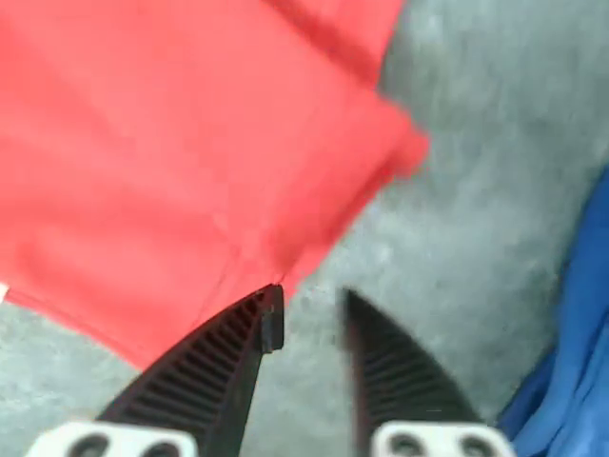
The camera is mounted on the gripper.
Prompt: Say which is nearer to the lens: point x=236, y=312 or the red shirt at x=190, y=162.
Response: point x=236, y=312

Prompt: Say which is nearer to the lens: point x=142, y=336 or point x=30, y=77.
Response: point x=30, y=77

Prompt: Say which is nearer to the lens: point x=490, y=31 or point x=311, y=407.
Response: point x=490, y=31

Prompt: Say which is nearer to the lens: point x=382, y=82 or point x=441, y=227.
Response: point x=382, y=82

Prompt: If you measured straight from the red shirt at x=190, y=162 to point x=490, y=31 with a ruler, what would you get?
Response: roughly 110 mm

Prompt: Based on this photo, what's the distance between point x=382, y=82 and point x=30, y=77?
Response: roughly 119 mm

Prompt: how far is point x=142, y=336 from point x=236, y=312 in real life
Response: roughly 98 mm

